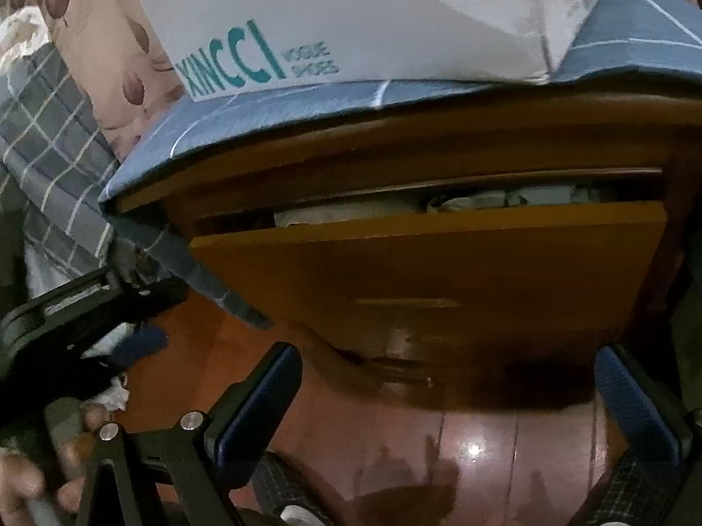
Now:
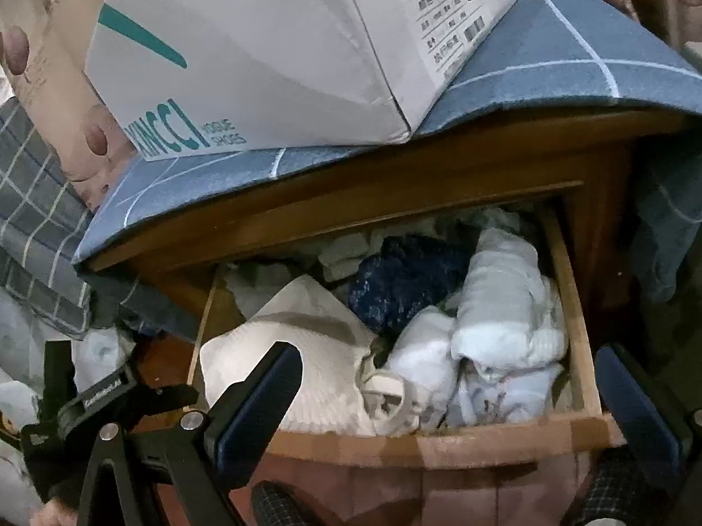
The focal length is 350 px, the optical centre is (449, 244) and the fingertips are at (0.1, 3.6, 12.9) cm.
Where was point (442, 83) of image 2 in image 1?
[571, 40]
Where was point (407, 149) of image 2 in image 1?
[541, 94]
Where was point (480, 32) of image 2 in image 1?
[590, 5]
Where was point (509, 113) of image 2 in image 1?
[641, 77]
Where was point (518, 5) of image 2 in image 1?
out of view
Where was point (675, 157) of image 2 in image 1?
out of view
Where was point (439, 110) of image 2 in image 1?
[572, 63]
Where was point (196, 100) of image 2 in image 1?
[288, 18]
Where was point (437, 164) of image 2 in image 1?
[557, 119]
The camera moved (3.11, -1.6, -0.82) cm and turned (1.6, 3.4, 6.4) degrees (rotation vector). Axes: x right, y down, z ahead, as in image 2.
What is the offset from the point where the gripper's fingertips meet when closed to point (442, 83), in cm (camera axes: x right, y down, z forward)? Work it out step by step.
In image 1: (571, 40)
Lens distortion: too large to triangulate
Depth by eye ≈ 11.4 cm
Right of the camera ≈ -0.3 cm
Down from the camera ≈ -5.7 cm
Offset = (right, down, depth) − fingertips = (-0.3, -5.7, 11.4) − (0.1, 3.6, 12.9) = (-0.4, -9.3, -1.5) cm
Between the fingers? no
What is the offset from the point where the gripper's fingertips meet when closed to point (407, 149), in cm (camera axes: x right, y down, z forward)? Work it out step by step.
In image 1: (541, 94)
Lens distortion: noticeable, but triangulation still works here
Corrected for the turn = (541, 94) rotated by (-1.6, -3.4, -6.4) degrees = (502, 99)
Parallax in x = 502 − 407 = 95 px
Pixels from centre = 502 − 449 = 53 px
Depth = (focal length × move right − pixels from centre × move ahead) / parallax = (350 × 3.11 − 53 × (-0.82)) / 95 = (1088.5 − (-43.46)) / 95 = 1131.96 / 95 = 11.9 cm
Right of the camera ≈ -1.5 cm
Down from the camera ≈ -3.4 cm
Offset = (right, down, depth) − fingertips = (-1.5, -3.4, 11.9) − (0.1, 3.6, 12.9) = (-1.6, -7.0, -1.0) cm
Between the fingers? no
